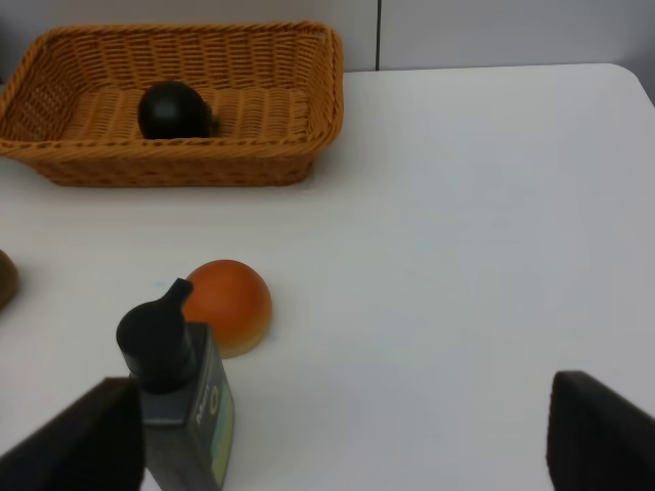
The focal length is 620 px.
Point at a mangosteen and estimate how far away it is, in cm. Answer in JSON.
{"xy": [173, 109], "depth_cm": 53.3}
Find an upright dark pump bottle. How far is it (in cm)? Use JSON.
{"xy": [180, 400], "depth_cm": 29.4}
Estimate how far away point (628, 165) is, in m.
0.563
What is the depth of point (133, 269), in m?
0.487
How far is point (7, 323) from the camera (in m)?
0.453
